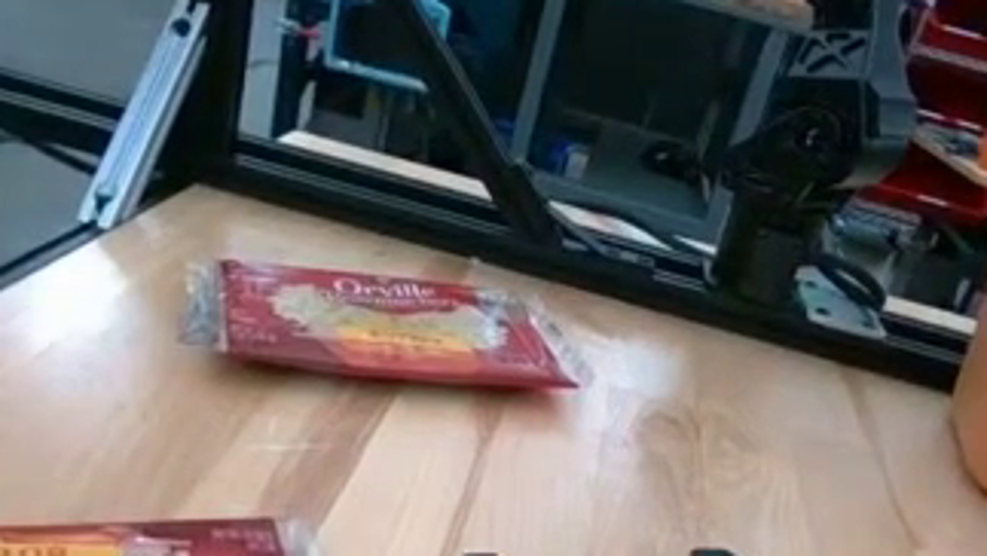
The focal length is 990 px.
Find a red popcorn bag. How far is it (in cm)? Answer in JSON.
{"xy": [337, 322], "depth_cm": 43.9}
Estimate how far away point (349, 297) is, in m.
0.467
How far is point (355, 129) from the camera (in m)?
2.660
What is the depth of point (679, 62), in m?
3.018
